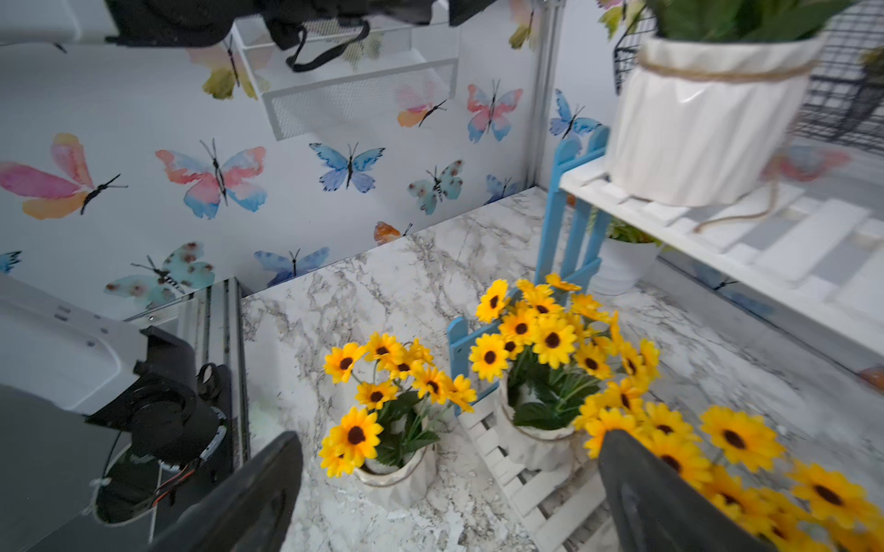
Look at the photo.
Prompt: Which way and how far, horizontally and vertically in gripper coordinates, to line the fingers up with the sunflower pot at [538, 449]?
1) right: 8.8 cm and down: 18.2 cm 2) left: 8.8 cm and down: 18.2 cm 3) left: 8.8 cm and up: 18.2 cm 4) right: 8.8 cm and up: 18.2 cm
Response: 1)

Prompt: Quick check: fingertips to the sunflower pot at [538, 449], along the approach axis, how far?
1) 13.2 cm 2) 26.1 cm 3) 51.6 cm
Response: 1)

